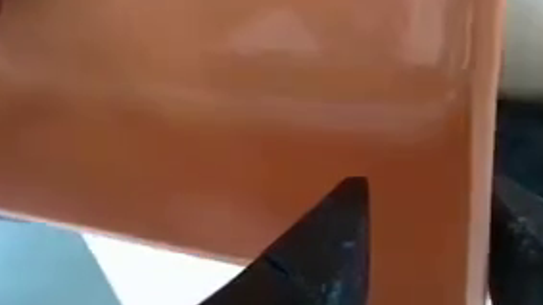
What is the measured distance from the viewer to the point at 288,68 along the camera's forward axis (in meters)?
0.194

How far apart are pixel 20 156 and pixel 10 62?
0.039 m

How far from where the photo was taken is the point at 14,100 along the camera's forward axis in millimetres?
219

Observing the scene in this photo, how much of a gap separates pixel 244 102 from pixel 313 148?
0.031 m

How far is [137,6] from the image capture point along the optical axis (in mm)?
202

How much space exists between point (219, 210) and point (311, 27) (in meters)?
0.060

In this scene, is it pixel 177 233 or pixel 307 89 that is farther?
pixel 307 89

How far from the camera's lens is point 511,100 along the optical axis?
194 mm

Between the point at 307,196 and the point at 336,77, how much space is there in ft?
0.135

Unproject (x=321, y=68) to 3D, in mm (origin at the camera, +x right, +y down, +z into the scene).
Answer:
(16, -26, 190)

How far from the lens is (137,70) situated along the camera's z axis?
216 millimetres

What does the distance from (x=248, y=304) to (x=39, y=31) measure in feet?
0.570

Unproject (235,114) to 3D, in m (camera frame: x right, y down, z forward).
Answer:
(-0.011, -0.012, 0.203)

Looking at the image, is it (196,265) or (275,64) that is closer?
(275,64)

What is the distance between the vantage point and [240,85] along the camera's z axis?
8.03 inches

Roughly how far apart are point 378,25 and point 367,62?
12mm

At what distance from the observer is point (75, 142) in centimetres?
20.1

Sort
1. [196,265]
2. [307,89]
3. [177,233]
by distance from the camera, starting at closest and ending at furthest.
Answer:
[177,233], [307,89], [196,265]

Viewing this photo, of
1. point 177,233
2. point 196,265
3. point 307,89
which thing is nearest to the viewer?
point 177,233

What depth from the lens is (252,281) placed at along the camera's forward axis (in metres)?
0.071

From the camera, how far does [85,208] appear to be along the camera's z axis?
175 mm

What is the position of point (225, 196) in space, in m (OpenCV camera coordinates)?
(-0.011, 0.012, 0.172)

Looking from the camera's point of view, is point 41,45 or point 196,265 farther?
point 196,265
